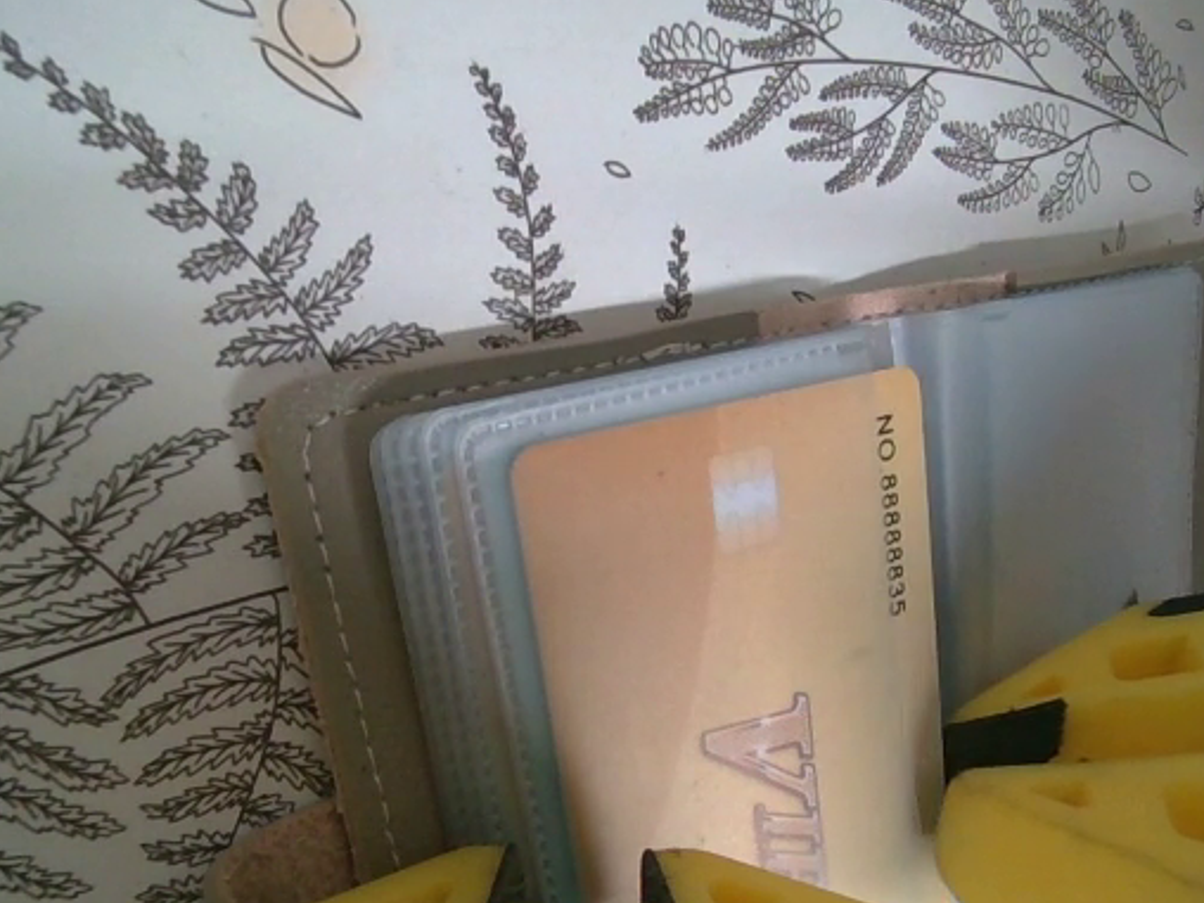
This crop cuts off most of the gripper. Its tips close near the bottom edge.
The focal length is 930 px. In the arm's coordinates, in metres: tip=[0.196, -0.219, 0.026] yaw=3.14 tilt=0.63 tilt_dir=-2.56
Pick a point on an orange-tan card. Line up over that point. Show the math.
Orange-tan card: at (728, 560)
Spot straight below the gripper: (575, 880)
Offset right in the picture ≈ 0.019 m
Offset up in the picture ≈ 0.032 m
Picture right, in the arm's axes = (cos(yaw), sin(yaw)) = (cos(3.14), sin(3.14)) = (-1.000, 0.002)
Picture up, in the arm's axes = (-sin(yaw), cos(yaw)) = (-0.002, -1.000)
Move = offset right * picture right + offset up * picture up = 0.019 * (-1.000, 0.002) + 0.032 * (-0.002, -1.000) = (-0.019, -0.032) m
Goal = tip + move = (0.196, -0.219) + (-0.019, -0.032) = (0.177, -0.251) m
Distance to move = sqrt((-0.019)^2 + (-0.032)^2) = 0.037 m
Lined up to begin with (within 0.02 m)? 0.037 >= 0.02, so no
